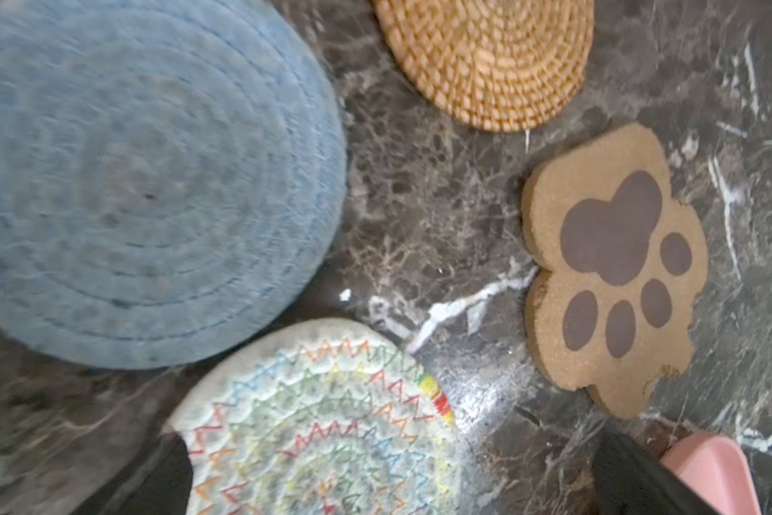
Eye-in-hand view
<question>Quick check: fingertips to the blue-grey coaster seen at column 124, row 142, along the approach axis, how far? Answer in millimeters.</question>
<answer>47mm.</answer>
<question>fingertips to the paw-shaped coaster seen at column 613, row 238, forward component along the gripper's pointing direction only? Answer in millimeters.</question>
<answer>101mm.</answer>
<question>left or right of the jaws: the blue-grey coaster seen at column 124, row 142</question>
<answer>Left.</answer>
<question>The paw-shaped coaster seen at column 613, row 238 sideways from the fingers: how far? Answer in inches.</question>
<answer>Right by 3.9in.</answer>
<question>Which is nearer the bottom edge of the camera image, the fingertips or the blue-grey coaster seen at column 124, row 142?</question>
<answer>The fingertips.</answer>
